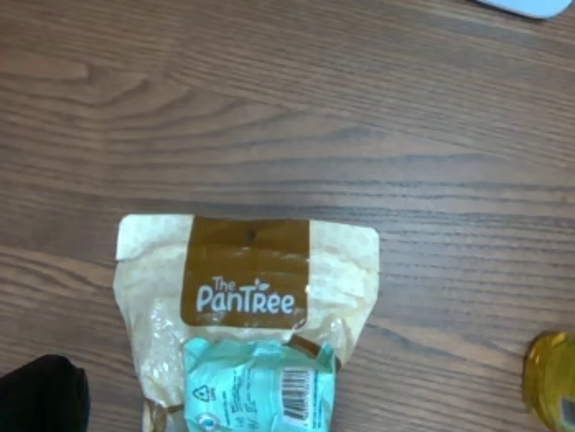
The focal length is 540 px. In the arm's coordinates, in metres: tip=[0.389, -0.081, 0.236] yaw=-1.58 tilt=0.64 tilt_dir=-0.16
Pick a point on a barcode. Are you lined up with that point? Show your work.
Barcode: at (292, 389)
Where the gripper would land if lowered vertically: (295, 324)
Gap right in the picture ≈ -0.002 m
Gap up in the picture ≈ -0.031 m
Picture right, in the arm's axes = (cos(yaw), sin(yaw)) = (cos(-1.58), sin(-1.58)) = (-0.009, -1.000)
Picture up, in the arm's axes = (-sin(yaw), cos(yaw)) = (1.000, -0.009)
Move = gap right · picture right + gap up · picture up = -0.002 · (-0.009, -1.000) + (-0.031) · (1.000, -0.009) = (-0.031, 0.002) m
New position = tip + move = (0.389, -0.081) + (-0.031, 0.002) = (0.358, -0.079) m
Distance to move = √((-0.031)² + 0.002²) = 0.031 m
Lined up (within 0.02 m)? 0.031 ≥ 0.02, so no
